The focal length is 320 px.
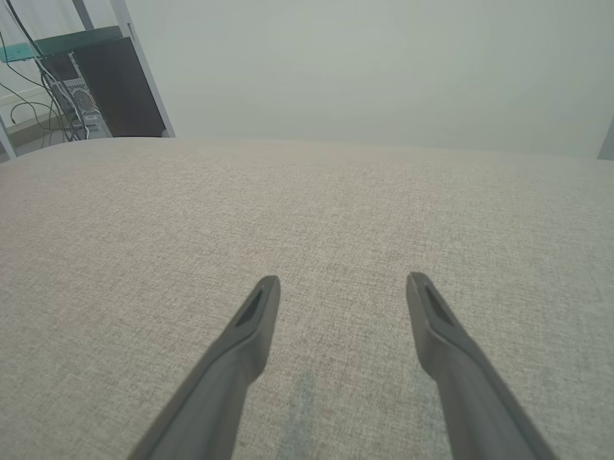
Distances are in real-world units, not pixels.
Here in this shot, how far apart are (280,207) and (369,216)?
0.223ft

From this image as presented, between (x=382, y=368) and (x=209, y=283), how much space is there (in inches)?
4.27

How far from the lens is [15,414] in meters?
0.14

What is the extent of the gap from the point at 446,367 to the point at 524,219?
17.0 cm

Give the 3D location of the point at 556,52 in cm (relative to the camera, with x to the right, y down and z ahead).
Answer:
(39.0, -28.1, 47.1)

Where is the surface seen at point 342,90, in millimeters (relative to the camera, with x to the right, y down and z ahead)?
(73, -281, 657)

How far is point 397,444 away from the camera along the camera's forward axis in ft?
0.34

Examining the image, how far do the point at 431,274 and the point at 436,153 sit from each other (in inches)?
7.56

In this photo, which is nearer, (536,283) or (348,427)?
(348,427)

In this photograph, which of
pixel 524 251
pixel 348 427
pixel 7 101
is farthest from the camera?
pixel 7 101

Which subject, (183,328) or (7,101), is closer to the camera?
(183,328)

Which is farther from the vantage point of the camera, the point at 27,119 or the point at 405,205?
the point at 27,119

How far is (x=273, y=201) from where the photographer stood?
25.3cm

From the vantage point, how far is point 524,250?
0.17m

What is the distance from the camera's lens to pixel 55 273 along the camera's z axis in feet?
0.72

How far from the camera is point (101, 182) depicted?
338 mm

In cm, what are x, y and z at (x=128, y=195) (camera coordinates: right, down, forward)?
(-15.9, -3.0, 30.0)

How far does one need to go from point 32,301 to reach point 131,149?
291mm

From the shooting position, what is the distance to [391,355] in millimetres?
129

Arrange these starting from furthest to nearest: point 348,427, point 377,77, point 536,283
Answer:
point 377,77, point 536,283, point 348,427

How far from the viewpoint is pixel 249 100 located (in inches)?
30.17

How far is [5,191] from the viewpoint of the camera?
1.207ft

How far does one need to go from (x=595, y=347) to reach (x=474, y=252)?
0.07m
